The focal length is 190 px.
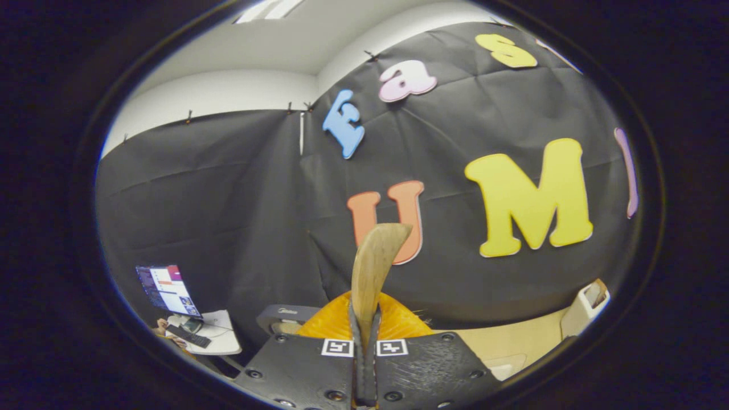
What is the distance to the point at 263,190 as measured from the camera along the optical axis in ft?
2.979

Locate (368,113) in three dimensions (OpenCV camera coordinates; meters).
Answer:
(0.028, -0.477, 0.613)

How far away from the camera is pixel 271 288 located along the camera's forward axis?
92.6 cm

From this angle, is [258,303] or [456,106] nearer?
[456,106]

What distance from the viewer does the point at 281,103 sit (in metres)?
1.016

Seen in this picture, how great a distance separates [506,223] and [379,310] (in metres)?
0.447

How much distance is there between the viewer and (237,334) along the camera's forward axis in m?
0.730

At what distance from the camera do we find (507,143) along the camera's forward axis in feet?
1.062

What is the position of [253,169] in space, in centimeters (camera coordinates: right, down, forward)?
(-61.5, -33.7, 90.7)

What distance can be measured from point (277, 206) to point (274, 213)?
4.2 centimetres

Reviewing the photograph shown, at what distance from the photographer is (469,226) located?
44.6cm

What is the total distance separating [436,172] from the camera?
19.28 inches

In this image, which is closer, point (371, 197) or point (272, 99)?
point (371, 197)

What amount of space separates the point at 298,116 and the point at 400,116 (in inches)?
34.26

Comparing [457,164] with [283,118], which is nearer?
[457,164]

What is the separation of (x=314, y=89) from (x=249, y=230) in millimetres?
1297

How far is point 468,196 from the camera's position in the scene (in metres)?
0.438
